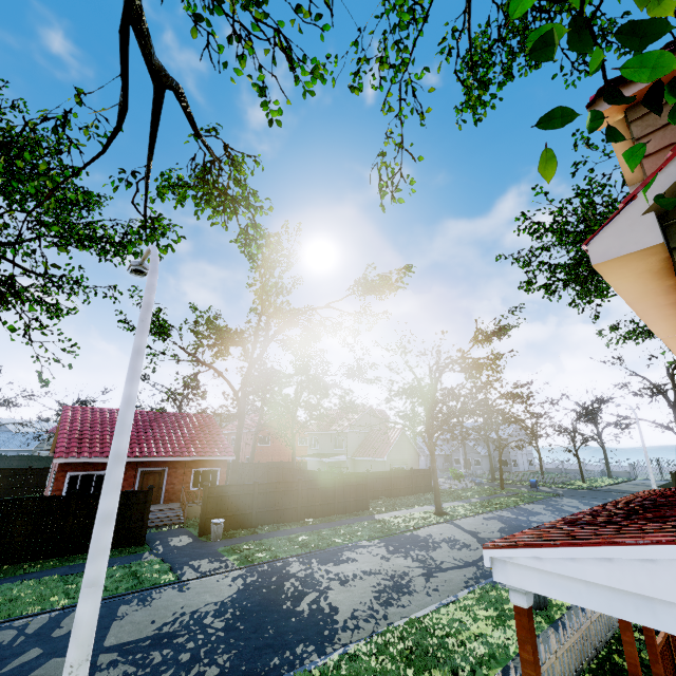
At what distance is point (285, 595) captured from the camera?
11.2m

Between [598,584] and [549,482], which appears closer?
[598,584]

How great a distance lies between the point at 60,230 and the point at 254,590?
2039 centimetres

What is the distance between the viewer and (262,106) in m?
6.61

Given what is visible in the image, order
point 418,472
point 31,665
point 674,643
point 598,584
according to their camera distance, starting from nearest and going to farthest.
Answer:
point 598,584
point 674,643
point 31,665
point 418,472

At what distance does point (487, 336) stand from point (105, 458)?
23433 millimetres

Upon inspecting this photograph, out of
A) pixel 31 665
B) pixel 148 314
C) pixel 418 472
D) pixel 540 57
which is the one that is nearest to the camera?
pixel 540 57

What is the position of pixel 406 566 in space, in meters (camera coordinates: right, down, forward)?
(2.81, 9.43, 13.94)

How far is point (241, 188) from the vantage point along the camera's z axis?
31.7 ft

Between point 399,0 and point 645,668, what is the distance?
14.4m

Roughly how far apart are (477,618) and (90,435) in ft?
76.6

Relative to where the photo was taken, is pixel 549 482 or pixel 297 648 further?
pixel 549 482

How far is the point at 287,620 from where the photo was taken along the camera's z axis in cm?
955

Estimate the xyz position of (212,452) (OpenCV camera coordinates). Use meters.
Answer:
(-9.13, 8.36, 24.66)

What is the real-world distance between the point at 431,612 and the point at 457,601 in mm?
1202

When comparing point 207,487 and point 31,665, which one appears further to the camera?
point 207,487

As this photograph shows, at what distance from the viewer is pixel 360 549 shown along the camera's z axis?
16.2 meters

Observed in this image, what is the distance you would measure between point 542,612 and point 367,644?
5.44m

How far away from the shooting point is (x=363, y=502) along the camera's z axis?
81.7 ft

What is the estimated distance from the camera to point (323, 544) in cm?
1673

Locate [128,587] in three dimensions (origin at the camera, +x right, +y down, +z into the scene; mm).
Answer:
(-7206, 8586, 11617)

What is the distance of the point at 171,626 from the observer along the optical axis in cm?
915

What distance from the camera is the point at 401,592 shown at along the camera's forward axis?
11.5 meters
